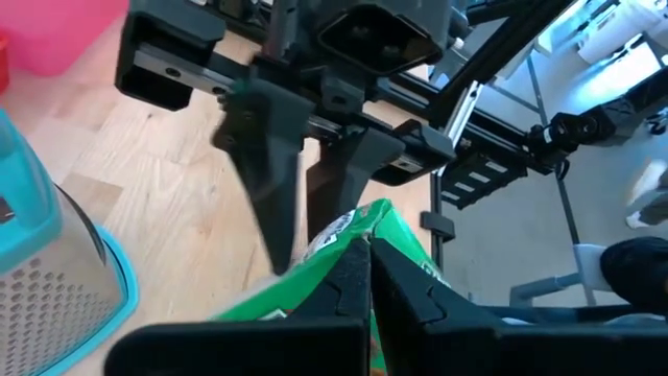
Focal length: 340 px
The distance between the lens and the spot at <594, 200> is 237.7 cm.
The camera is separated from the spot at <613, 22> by 315.8 cm.
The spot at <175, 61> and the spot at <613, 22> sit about 431.9 cm from each other.
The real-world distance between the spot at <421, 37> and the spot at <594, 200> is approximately 287.0 cm.
